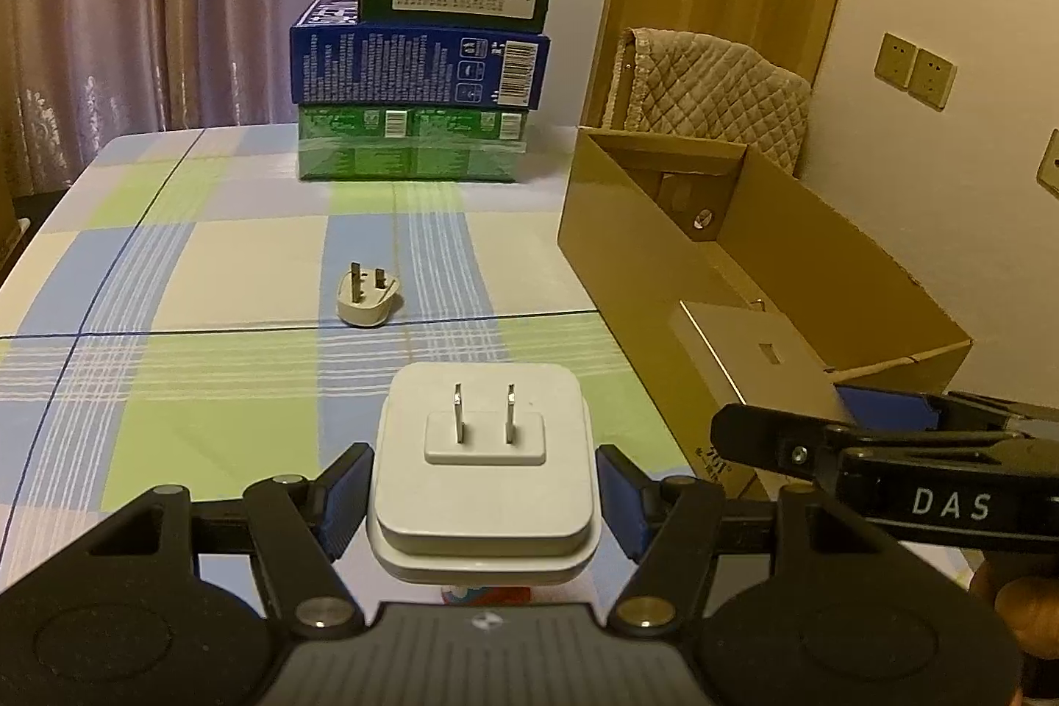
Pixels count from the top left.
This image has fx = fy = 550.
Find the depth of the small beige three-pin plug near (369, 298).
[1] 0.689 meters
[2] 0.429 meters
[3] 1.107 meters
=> [2] 0.429 meters
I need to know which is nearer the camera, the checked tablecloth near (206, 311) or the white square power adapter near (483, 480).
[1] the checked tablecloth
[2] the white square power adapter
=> [2] the white square power adapter
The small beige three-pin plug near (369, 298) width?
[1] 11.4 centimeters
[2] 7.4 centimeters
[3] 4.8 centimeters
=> [3] 4.8 centimeters
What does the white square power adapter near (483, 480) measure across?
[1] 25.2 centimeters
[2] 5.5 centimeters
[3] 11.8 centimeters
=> [2] 5.5 centimeters
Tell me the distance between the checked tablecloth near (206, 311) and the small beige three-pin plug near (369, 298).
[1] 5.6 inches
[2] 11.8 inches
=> [1] 5.6 inches
